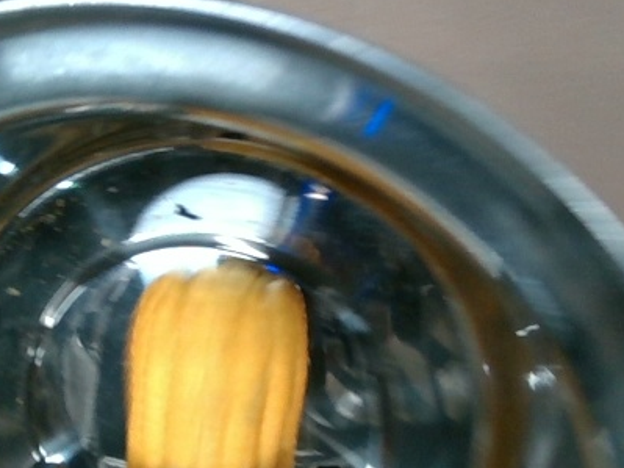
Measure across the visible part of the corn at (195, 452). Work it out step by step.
Real size ≈ 4.8 cm
Edge pixels: (125, 450), (294, 457)
Size in the image = √((294 − 125)² + (457 − 450)²) = 169 px
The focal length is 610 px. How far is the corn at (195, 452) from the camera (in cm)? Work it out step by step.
Depth = focal length × real size ÷ size in the image = 610 × 4.8 ÷ 169 = 17.3 cm
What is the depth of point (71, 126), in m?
0.15
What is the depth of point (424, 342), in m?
0.18
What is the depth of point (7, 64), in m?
0.12
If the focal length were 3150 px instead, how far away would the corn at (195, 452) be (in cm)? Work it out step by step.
Depth = focal length × real size ÷ size in the image = 3150 × 4.8 ÷ 169 = 89.5 cm
